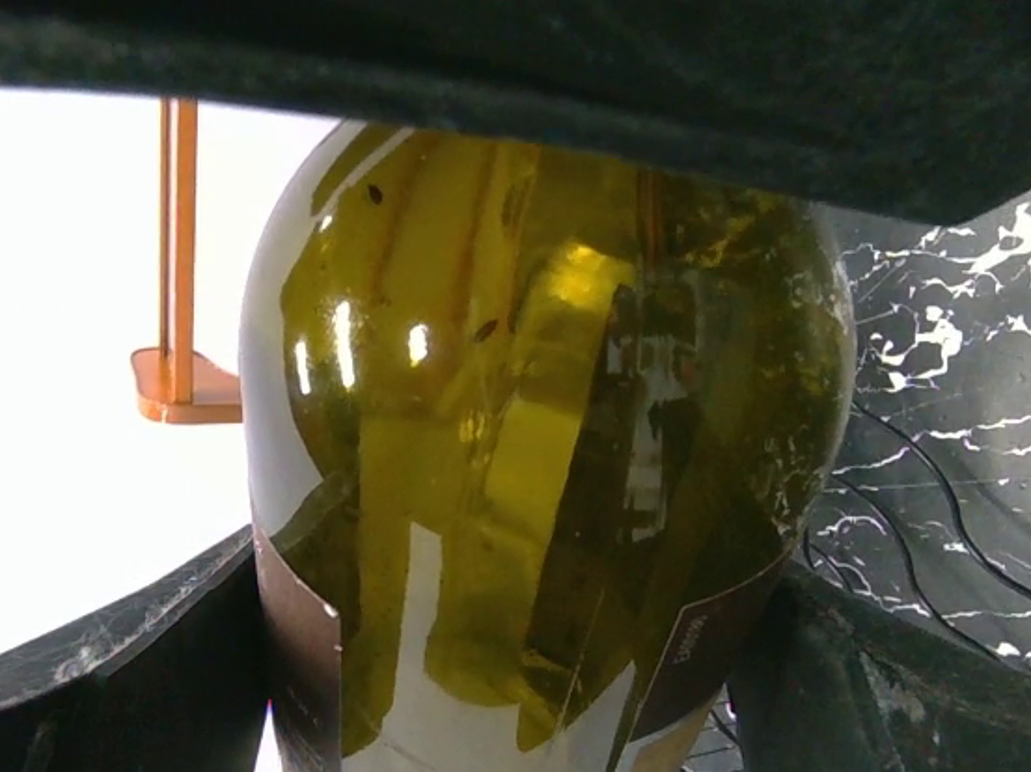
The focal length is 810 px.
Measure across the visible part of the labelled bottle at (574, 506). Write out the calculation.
Real size ≈ 6.1 cm
Opposite edges: (252, 506), (806, 506)
Size in pixels = 806 − 252 = 554 px
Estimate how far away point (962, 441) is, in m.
0.345
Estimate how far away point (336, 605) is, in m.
0.087
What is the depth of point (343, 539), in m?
0.082
